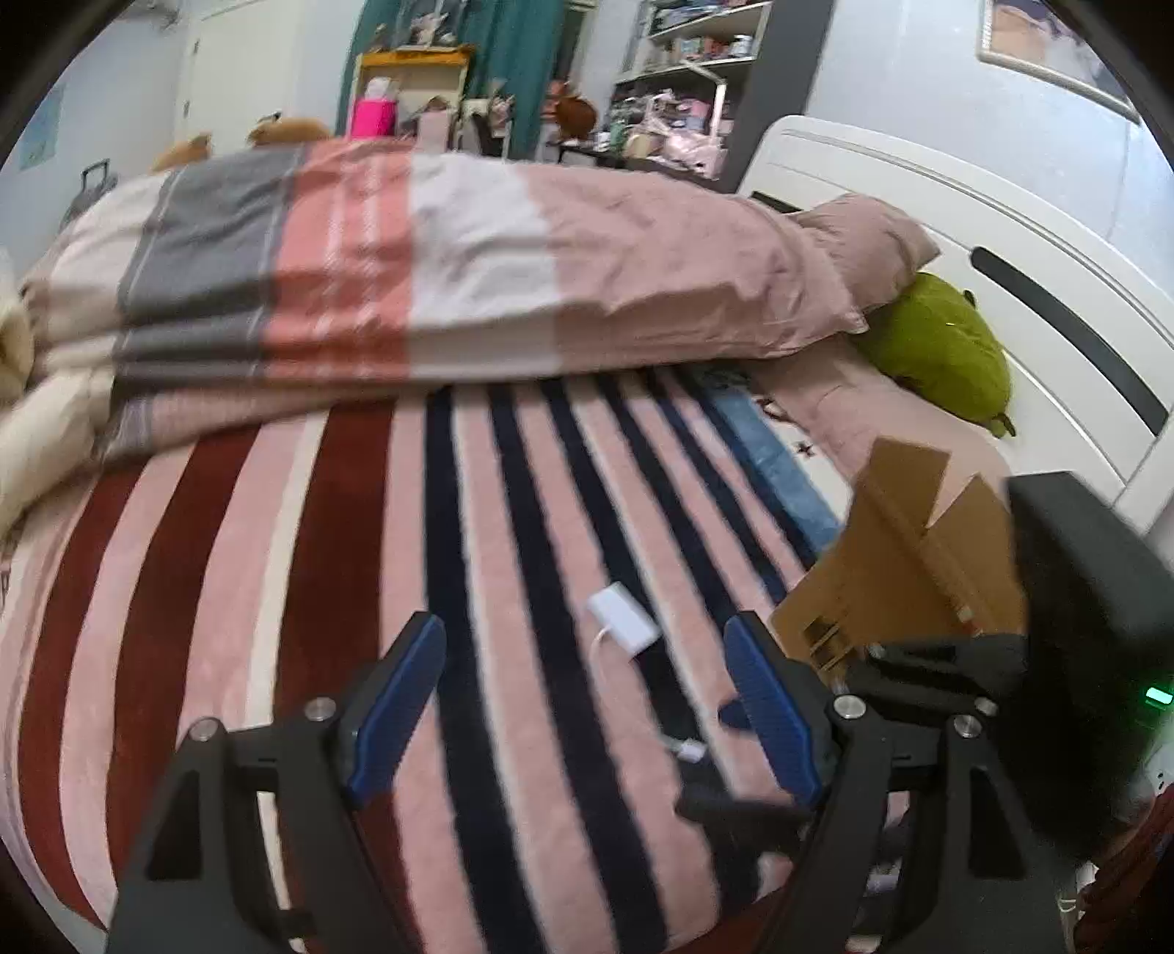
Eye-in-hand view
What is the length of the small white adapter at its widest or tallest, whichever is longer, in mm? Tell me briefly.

It comes to about 56 mm.

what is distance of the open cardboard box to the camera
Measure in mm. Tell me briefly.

Depth: 198 mm.

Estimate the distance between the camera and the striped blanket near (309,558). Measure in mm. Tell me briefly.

The camera is 296 mm from the striped blanket.

